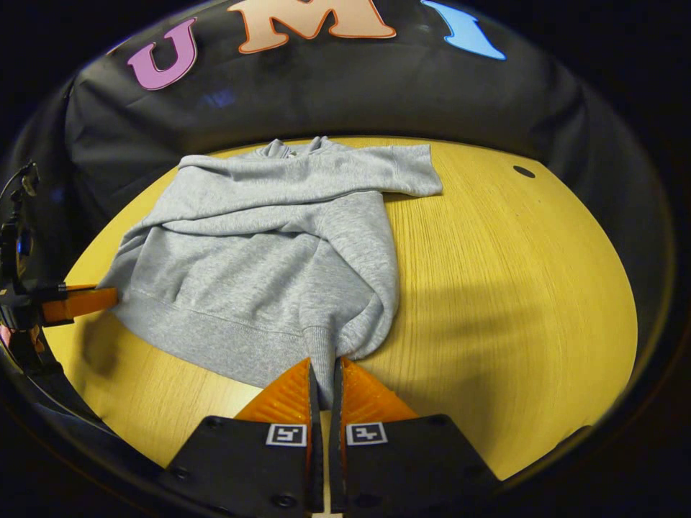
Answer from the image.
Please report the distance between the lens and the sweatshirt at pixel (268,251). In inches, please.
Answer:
9.5 in.
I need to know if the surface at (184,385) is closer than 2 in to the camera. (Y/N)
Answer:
N.
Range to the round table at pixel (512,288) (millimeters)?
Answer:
194 mm.
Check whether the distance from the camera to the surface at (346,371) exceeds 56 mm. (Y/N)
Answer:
Y.
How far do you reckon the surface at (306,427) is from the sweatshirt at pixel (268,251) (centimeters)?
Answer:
20.9 cm.
